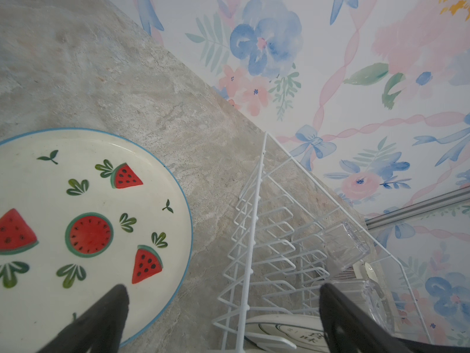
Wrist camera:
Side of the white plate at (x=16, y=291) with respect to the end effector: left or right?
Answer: left
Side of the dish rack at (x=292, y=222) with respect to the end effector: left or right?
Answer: right
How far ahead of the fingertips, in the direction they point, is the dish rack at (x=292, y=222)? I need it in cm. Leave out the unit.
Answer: 30.5
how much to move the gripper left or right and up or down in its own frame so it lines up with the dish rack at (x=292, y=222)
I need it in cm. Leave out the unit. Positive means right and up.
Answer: 16.3, -19.7
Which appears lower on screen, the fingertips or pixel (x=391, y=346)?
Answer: pixel (x=391, y=346)
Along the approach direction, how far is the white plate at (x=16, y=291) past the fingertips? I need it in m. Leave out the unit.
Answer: 0.041
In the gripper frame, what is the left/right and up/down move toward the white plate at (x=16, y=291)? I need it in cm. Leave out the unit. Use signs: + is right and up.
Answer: -15.9, -5.0
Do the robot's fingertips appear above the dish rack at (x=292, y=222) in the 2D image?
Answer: no
